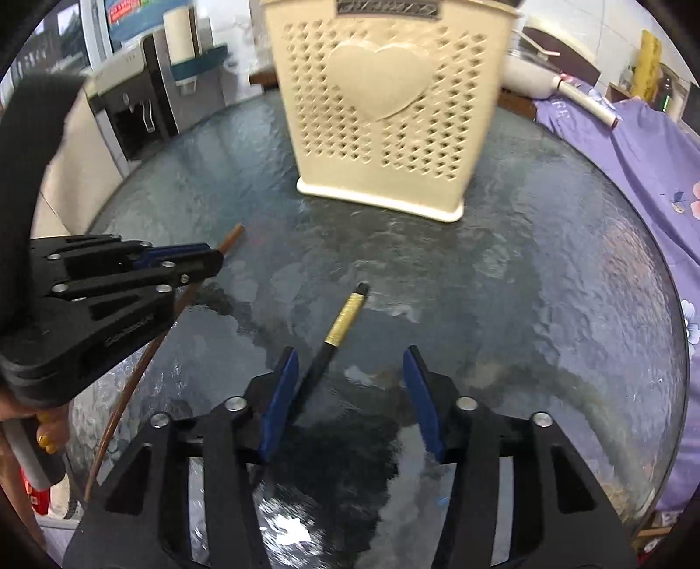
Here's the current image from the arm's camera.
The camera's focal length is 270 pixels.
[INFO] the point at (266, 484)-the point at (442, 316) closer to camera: The point at (266, 484)
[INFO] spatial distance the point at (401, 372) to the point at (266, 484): 0.09 meters
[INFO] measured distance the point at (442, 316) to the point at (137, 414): 0.19 meters
